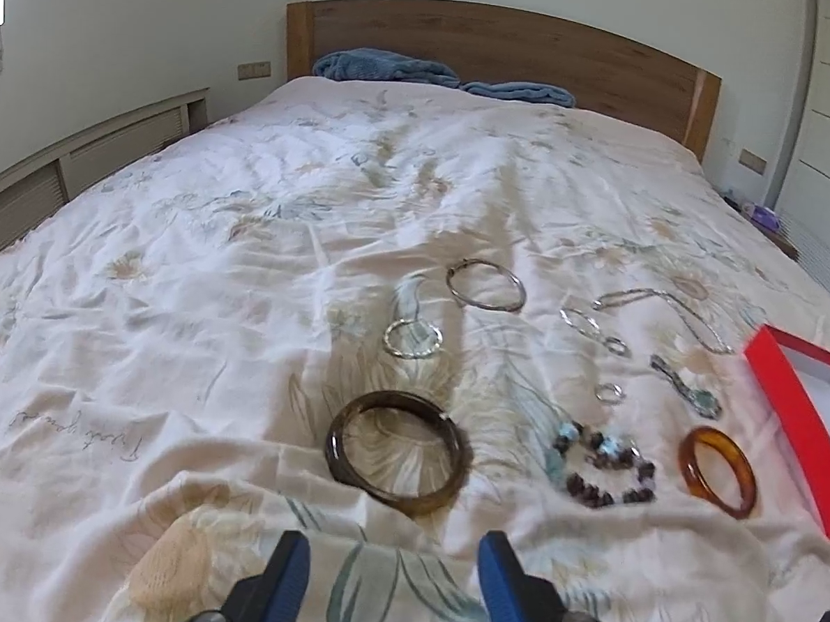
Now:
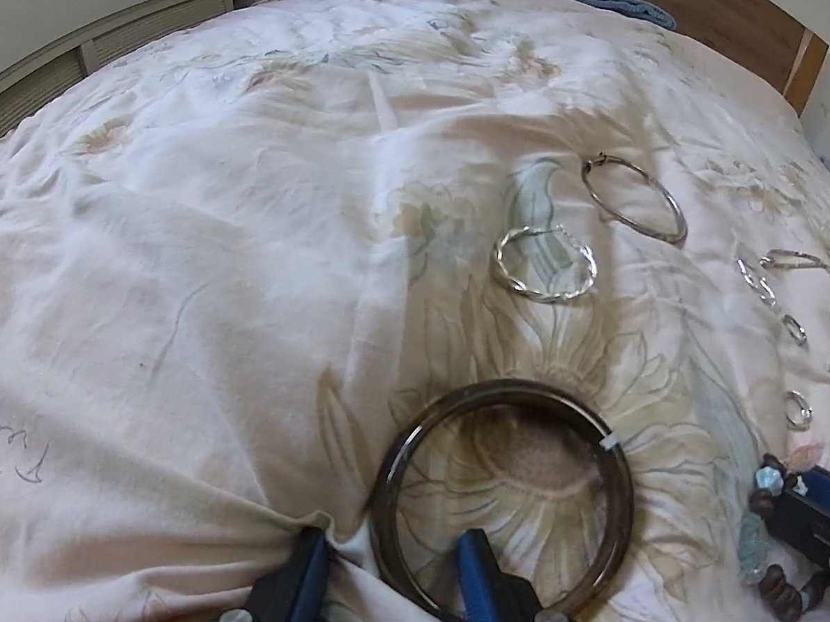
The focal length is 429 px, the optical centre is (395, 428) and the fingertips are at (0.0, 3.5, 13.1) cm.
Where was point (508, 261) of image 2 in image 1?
[391, 340]
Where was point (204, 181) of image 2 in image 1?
[216, 307]
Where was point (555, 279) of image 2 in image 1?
[417, 346]
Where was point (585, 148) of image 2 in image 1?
[452, 258]
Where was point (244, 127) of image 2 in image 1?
[234, 272]
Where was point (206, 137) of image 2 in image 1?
[211, 279]
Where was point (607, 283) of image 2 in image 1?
[456, 343]
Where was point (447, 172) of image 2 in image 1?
[352, 293]
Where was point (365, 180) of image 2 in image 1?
[309, 302]
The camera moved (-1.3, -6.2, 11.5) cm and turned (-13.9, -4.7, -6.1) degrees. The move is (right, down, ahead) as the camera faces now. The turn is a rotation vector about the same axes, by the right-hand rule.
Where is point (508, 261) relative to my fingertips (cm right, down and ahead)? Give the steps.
Match in image 1: (391, 340)
Lens distortion: too large to triangulate
Depth by eye ≈ 13.8 cm
Right of the camera ≈ 3.9 cm
Down from the camera ≈ -5.8 cm
Offset = (right, down, depth) - fingertips = (3.9, -5.8, 13.8) - (0.0, 3.5, 13.1) = (3.9, -9.3, 0.7) cm
Would the fingertips close on that exact spot? no
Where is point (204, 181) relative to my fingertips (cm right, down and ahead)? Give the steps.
Match in image 1: (216, 307)
Lens distortion: too large to triangulate
Depth by eye ≈ 14.1 cm
Right of the camera ≈ -7.8 cm
Down from the camera ≈ -10.1 cm
Offset = (right, down, depth) - fingertips = (-7.8, -10.1, 14.1) - (0.0, 3.5, 13.1) = (-7.8, -13.6, 1.0) cm
Would the fingertips close on that exact spot? no
